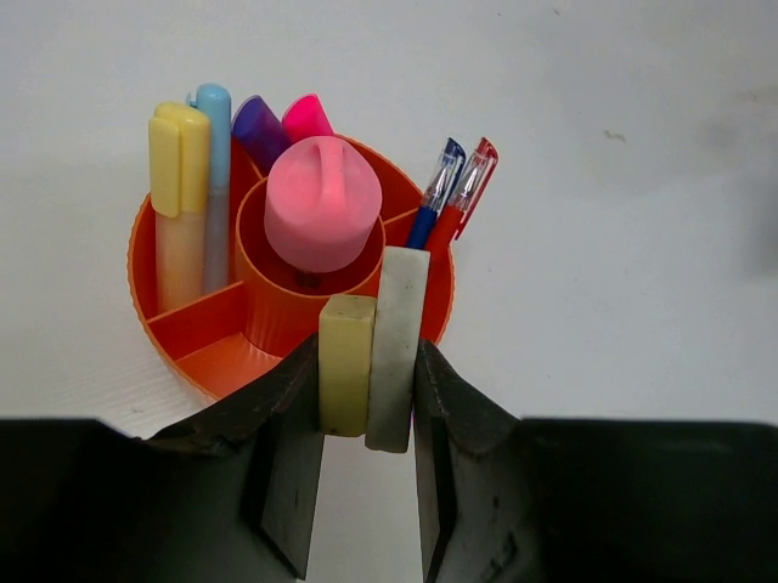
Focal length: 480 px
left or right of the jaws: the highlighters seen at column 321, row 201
left
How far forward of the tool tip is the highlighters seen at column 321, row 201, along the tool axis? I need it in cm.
4.5
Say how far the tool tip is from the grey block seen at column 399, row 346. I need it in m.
0.024
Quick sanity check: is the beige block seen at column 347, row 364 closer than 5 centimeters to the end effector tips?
yep
